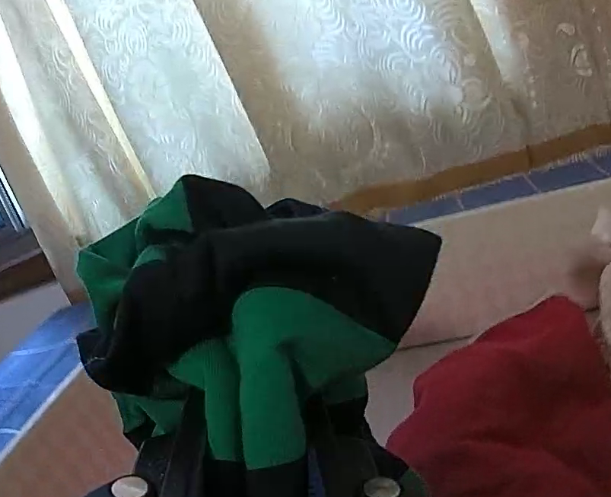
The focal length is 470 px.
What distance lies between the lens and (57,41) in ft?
1.698

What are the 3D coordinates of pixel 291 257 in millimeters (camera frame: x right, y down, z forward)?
(-3, 2, 94)

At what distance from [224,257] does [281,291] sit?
13mm

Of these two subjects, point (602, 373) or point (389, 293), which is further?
point (602, 373)

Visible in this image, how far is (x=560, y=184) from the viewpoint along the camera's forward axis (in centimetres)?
45.6

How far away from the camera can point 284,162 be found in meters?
0.564

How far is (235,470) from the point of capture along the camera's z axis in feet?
0.273

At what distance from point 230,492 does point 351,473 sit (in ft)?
0.080

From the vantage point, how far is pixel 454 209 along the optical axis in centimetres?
50.2

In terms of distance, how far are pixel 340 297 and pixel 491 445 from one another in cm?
9.2

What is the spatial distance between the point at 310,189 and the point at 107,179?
28.4 cm

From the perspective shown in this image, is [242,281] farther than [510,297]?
No

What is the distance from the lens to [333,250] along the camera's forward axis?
0.096 metres

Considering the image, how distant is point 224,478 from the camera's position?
83 mm

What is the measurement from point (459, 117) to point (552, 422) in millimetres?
420

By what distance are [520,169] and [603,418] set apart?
0.433 m

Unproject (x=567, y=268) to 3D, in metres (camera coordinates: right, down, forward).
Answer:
(0.171, 0.010, 0.270)

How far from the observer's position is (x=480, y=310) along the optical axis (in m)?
0.298

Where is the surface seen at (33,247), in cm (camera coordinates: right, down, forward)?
(-50.8, -0.7, 77.3)

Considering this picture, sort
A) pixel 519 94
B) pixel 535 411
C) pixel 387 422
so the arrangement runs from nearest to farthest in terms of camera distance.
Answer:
1. pixel 535 411
2. pixel 387 422
3. pixel 519 94

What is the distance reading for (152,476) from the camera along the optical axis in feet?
0.250

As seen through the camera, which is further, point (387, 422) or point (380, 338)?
point (387, 422)

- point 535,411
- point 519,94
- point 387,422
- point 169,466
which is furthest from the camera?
point 519,94
